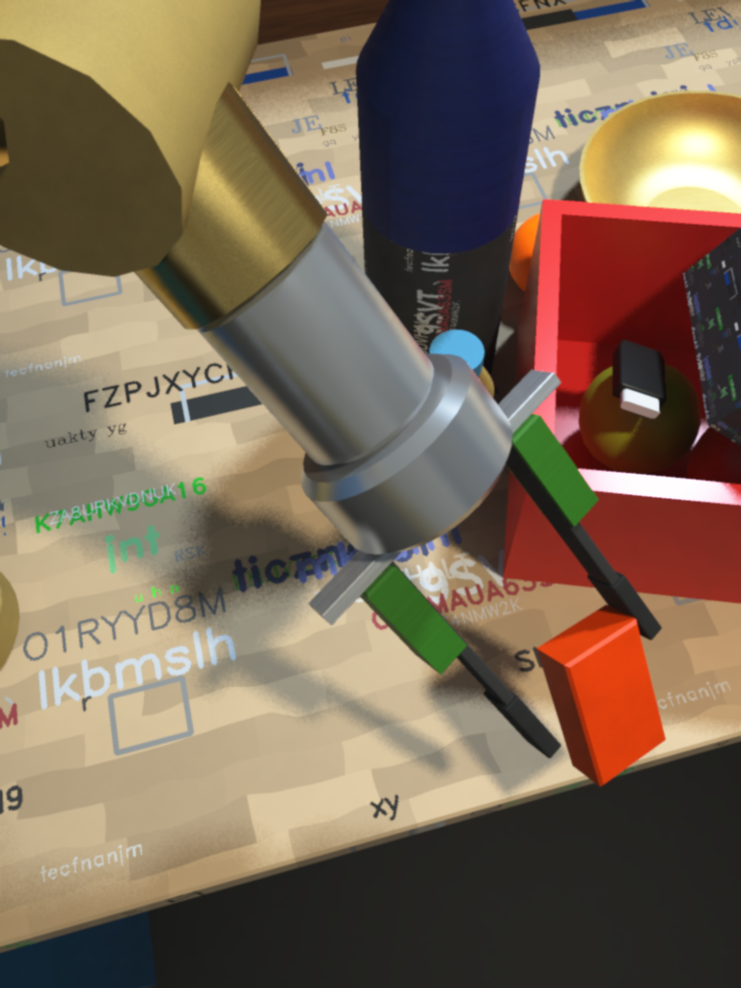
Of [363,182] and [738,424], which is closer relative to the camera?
[738,424]

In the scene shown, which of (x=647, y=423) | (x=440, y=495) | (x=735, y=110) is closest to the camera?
(x=440, y=495)

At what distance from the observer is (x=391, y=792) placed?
0.475 m

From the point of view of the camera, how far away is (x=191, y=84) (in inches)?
8.70

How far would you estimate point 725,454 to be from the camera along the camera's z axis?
1.606 feet

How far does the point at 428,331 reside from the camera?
0.514 m

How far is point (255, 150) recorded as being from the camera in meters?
0.241

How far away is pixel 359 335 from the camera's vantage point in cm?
26.6

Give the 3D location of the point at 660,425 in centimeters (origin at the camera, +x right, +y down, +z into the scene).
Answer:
(17.1, -4.0, 50.6)

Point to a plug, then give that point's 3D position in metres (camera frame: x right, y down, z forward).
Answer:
[639,378], at (0.153, -0.066, 0.489)

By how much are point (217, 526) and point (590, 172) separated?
390mm

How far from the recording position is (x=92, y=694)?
50.6 centimetres

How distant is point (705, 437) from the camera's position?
0.510 meters

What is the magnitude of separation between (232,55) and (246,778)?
37.2 centimetres

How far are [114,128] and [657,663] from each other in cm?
42.2

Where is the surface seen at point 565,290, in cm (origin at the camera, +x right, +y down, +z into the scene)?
(13.0, -13.6, 57.3)

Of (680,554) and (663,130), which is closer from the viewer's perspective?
(680,554)

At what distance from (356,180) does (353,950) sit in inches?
34.94
